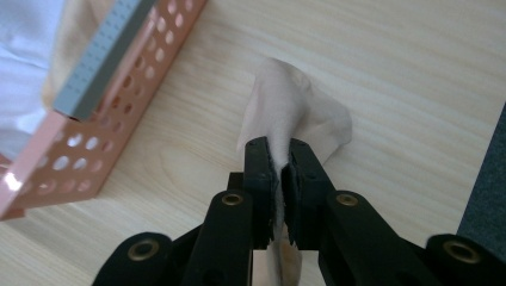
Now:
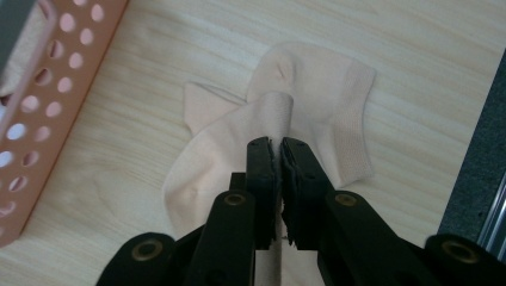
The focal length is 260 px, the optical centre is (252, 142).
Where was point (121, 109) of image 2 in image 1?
[186, 96]
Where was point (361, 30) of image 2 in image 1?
[389, 40]
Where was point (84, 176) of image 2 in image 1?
[151, 150]
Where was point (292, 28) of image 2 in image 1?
[330, 37]
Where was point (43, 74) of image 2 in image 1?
[140, 60]
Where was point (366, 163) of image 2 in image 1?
[394, 152]
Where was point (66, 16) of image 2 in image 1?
[161, 19]
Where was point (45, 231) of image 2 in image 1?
[116, 193]
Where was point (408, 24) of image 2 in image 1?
[431, 36]
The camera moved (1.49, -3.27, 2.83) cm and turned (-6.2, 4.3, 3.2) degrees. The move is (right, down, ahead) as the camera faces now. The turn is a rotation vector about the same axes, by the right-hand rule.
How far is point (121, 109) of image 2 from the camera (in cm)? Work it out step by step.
In image 1: (186, 96)
Lens distortion: small
Without the rotation = (186, 96) rotated by (6.2, -4.3, -3.2) degrees = (159, 69)
Shift in y = 69 - 109 = -40 px
Pixels from centre = 69 - 142 = -73 px
Depth = (focal length * move down - pixels from centre * move ahead) / shift = (260 * (-3.27) - (-73) * 2.83) / (-40) = (-850.2 - (-206.59)) / (-40) = -643.61 / (-40) = 16.1 cm
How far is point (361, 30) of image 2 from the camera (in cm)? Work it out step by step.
In image 1: (389, 40)
Lens distortion: small
Without the rotation = (389, 40) rotated by (6.2, -4.3, -3.2) degrees = (364, 3)
Shift in y = 3 - 30 = -27 px
Pixels from centre = 3 - 142 = -139 px
Depth = (focal length * move down - pixels from centre * move ahead) / shift = (260 * (-3.27) - (-139) * 2.83) / (-27) = (-850.2 - (-393.37)) / (-27) = -456.83 / (-27) = 16.9 cm
